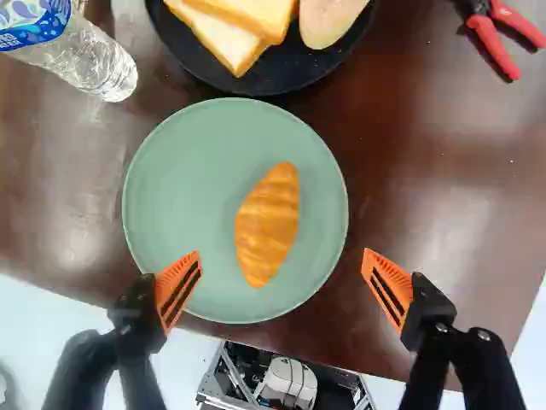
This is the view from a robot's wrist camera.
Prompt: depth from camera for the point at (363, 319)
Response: Roughly 25.8 cm.

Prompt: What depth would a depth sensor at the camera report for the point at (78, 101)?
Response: Roughly 23.4 cm.

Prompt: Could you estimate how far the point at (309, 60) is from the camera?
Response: Roughly 22.2 cm.

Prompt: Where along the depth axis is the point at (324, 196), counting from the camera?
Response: Roughly 22.9 cm.

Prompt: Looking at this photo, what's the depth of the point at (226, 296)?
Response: Roughly 24.8 cm.

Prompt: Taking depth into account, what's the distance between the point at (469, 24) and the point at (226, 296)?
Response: Roughly 42.5 cm.

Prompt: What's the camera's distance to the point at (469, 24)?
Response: Roughly 21.4 cm.

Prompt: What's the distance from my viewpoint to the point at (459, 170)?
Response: Roughly 23.8 cm.

